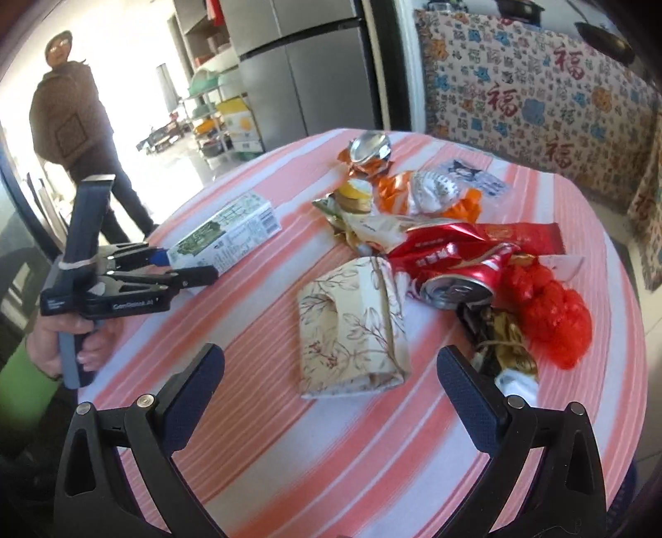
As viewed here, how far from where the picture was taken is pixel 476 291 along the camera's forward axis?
0.441 feet

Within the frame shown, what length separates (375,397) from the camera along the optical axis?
145 millimetres

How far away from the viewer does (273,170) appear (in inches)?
13.15

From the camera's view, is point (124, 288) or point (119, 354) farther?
point (119, 354)

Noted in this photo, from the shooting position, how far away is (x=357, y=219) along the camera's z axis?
0.180 meters

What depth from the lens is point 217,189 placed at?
332mm

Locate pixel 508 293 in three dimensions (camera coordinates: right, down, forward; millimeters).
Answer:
(118, 13, 138)

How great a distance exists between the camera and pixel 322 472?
0.116m

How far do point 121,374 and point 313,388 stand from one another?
206mm

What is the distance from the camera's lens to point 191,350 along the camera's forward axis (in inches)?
7.47

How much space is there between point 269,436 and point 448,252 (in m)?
0.162

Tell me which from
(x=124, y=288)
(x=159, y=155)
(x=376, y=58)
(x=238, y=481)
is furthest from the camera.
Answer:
(x=159, y=155)

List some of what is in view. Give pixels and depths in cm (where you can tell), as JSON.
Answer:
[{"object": "red net bag", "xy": [550, 311]}, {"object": "crushed red can", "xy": [468, 282], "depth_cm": 13.0}, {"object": "person", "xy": [79, 137]}, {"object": "crushed floral paper box", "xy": [352, 327]}, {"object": "carton", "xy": [226, 240], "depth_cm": 21.6}]

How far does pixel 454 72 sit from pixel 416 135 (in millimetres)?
538

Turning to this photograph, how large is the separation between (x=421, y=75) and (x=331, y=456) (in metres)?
0.970

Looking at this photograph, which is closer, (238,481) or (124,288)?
(238,481)

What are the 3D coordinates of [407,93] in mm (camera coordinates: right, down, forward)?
(262, -597, 666)

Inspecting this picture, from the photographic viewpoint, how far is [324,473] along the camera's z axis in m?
0.116
